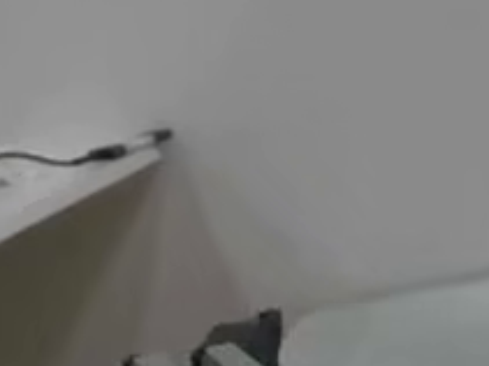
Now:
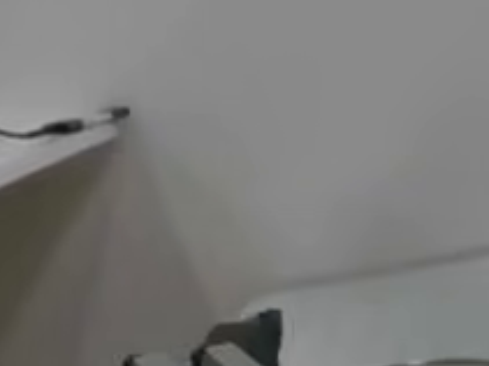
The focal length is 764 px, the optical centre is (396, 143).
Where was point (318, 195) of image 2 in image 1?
[363, 213]
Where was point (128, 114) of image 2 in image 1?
[170, 136]
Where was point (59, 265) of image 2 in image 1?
[107, 289]
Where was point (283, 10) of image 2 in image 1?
[321, 28]
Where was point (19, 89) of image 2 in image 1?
[63, 116]
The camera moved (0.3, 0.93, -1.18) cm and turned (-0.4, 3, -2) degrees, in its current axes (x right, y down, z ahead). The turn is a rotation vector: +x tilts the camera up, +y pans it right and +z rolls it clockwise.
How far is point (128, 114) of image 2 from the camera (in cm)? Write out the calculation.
In image 1: (170, 136)
Lens distortion: small
With the camera's turn undone = (170, 136) rotated by (0.4, -3, 2) degrees = (126, 122)
Parallax in y = 122 − 114 = 8 px, too small to triangulate
Depth by eye ≈ 77.6 cm
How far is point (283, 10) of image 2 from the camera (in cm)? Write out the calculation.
In image 1: (321, 28)
Lens distortion: small
With the camera's turn undone = (321, 28) rotated by (0.4, -3, 2) degrees = (284, 19)
Parallax in y = 19 − 10 = 9 px, too small to triangulate
Depth by eye ≈ 73.3 cm
